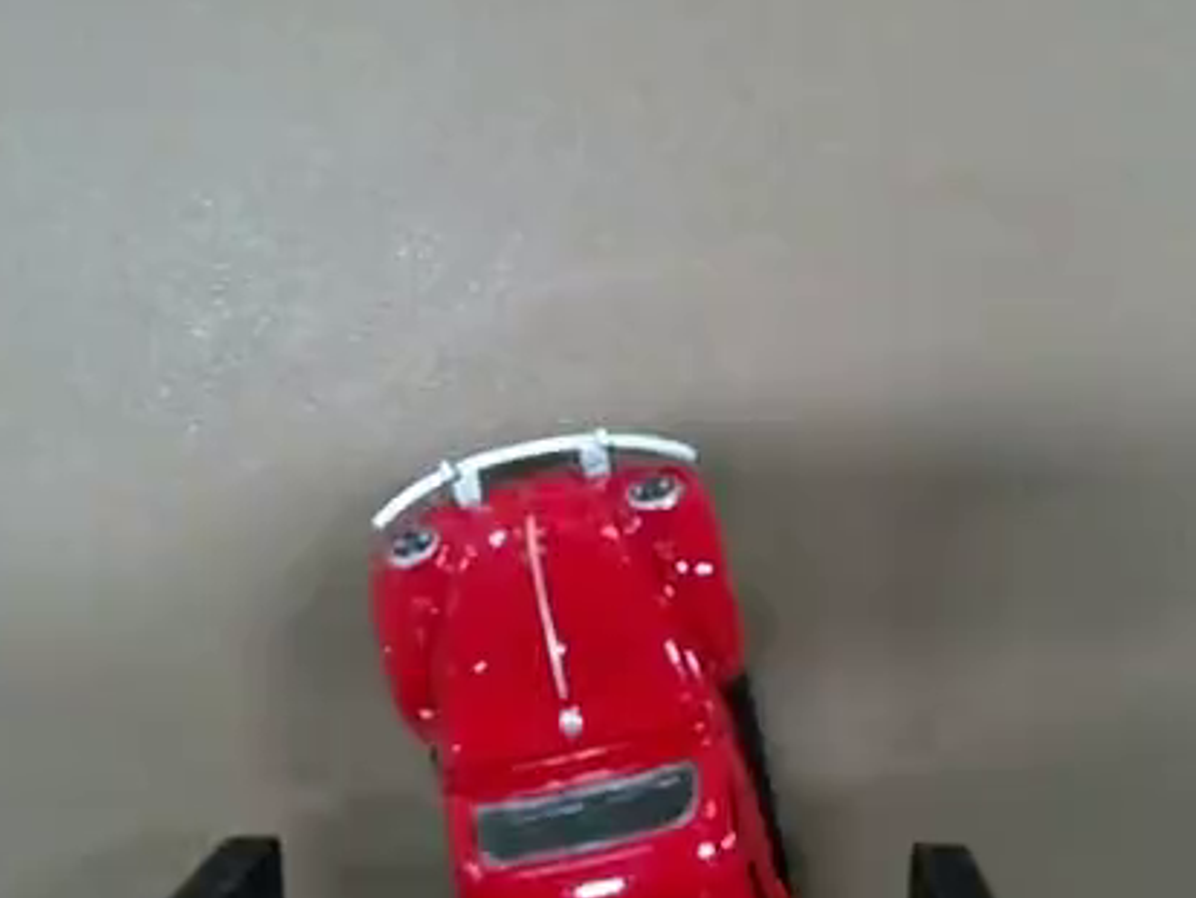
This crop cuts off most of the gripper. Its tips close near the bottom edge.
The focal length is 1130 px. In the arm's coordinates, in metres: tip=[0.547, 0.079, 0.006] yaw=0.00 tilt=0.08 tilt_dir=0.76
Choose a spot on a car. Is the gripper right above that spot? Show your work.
Car: at (592, 838)
Going straight down, the gripper lands at: (603, 864)
Error right in the picture ≈ -0.001 m
Error up in the picture ≈ 0.015 m
Picture right, in the arm's axes = (cos(yaw), sin(yaw)) = (cos(0.00), sin(0.00)) = (1.000, 0.000)
Picture up, in the arm's axes = (-sin(yaw), cos(yaw)) = (0.000, 1.000)
Move = error right · picture right + error up · picture up = -0.001 · (1.000, 0.000) + 0.015 · (0.000, 1.000) = (-0.001, 0.015) m
Goal = tip + move = (0.547, 0.079) + (-0.001, 0.015) = (0.546, 0.094) m
Length of the move = √((-0.001)² + 0.015²) = 0.015 m
Lined up (within 0.02 m)? 0.015 < 0.02, so yes
